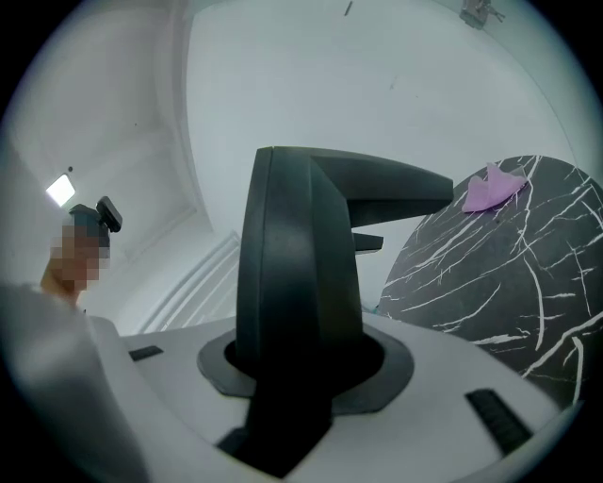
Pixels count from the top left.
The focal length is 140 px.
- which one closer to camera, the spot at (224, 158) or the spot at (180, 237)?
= spot at (224, 158)
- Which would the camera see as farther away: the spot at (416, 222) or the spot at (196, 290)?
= spot at (196, 290)
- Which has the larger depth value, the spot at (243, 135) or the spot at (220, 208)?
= spot at (220, 208)
